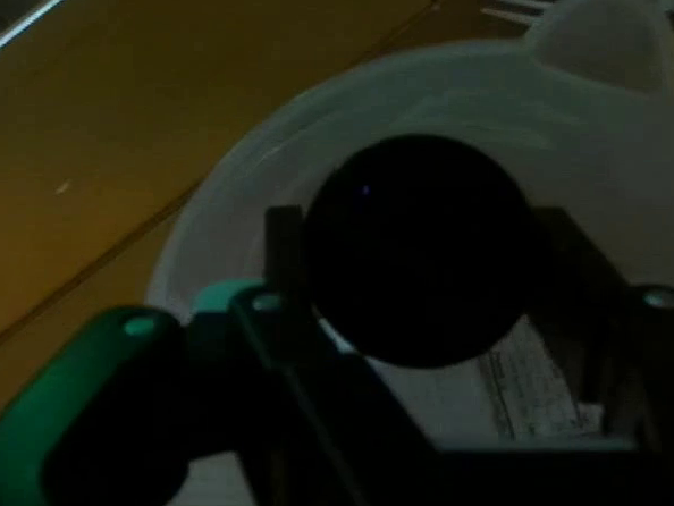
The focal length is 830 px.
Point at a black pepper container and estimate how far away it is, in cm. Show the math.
Location: (416, 242)
Opposite edges: (420, 136), (420, 368)
Size in the image = 368 - 136 = 232 px
Physical size: about 4.4 cm
Distance = focal length * physical size / size in the image = 830 * 4.4 / 232 = 15.7 cm
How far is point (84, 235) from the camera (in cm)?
28.7
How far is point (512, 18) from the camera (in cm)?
28.8
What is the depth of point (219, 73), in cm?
29.0
